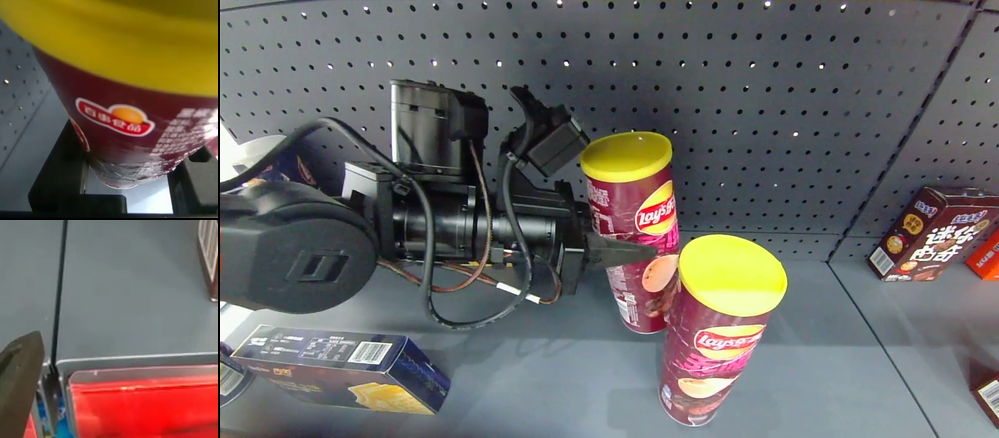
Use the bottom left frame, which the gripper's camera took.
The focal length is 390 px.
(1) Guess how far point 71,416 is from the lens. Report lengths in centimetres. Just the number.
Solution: 17.2
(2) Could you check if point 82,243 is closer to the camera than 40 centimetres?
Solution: Yes.
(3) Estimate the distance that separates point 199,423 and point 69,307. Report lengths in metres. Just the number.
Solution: 0.081
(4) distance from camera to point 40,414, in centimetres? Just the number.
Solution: 17.8
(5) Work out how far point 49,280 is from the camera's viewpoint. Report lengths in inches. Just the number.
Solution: 8.0
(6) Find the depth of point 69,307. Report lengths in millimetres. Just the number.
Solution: 191
